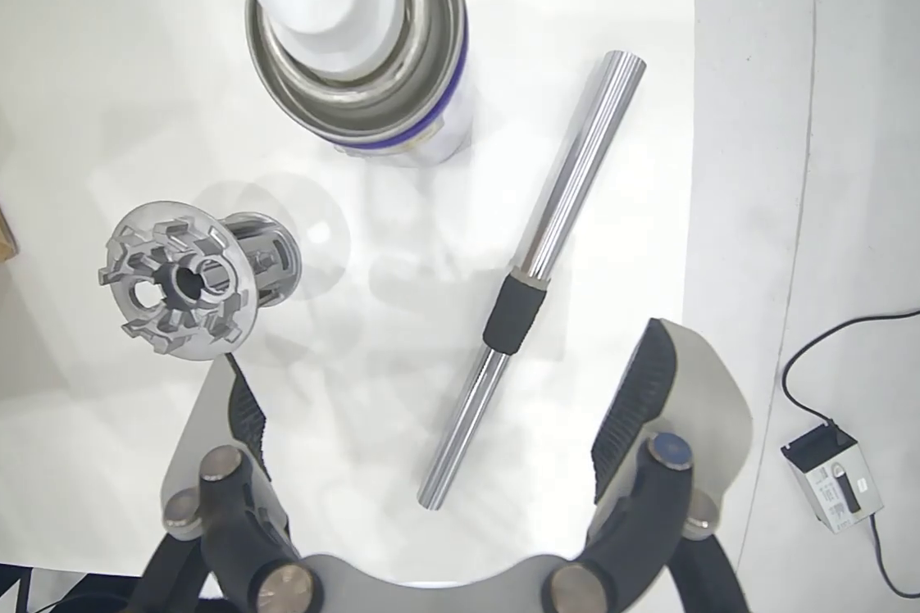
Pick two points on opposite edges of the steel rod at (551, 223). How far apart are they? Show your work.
Actual size ≈ 23.7 cm
Edges: (427, 509), (626, 51)
Apparent size = √((626 − 427)² + (509 − 51)²) = 499 px
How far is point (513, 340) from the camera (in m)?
0.181
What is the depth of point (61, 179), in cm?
19.1
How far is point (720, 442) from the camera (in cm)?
8.1
